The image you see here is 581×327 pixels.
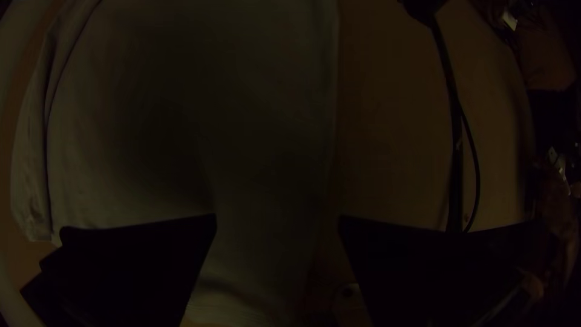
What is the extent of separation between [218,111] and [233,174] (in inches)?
1.68

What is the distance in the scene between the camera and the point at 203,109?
12.9 centimetres

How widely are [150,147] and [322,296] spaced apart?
0.521 ft

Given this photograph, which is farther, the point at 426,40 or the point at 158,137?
the point at 426,40

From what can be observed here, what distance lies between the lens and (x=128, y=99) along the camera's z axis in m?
0.125

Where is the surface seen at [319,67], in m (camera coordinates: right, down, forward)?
(0.030, -0.071, 0.136)

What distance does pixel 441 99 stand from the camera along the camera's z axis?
14.3 centimetres

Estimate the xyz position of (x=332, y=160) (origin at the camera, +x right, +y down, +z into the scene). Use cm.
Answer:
(3.5, -0.3, 13.2)

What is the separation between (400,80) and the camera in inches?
5.54

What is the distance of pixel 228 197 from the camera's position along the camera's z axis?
12.6cm

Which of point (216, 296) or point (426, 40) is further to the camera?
point (426, 40)

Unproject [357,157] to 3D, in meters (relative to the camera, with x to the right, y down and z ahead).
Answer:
(0.053, -0.006, 0.133)

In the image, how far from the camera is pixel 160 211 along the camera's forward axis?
0.122 metres

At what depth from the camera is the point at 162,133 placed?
0.413 feet

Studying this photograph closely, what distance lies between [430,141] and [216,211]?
17.2 centimetres

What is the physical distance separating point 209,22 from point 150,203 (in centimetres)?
14.6

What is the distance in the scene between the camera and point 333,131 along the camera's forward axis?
133 millimetres

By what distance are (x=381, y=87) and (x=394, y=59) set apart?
0.038 meters

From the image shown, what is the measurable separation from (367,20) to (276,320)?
25.9 centimetres

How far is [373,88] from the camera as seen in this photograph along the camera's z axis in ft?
0.453
